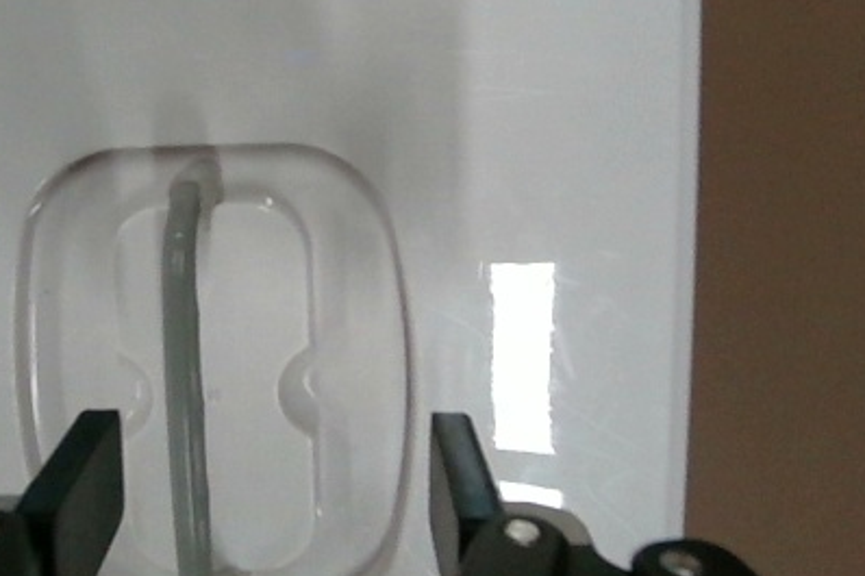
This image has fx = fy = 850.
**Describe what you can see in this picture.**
Two dark gripper fingers reach toward a glossy white surface with a clear rounded piece and a grey bar running down it, with a plain brown area to the right.

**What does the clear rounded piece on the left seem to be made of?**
It seems to be made of transparent plastic.

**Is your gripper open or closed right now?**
It is open.

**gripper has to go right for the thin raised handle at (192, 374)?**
No

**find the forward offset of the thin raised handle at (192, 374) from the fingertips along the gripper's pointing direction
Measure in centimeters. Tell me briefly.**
About 3.9 cm.

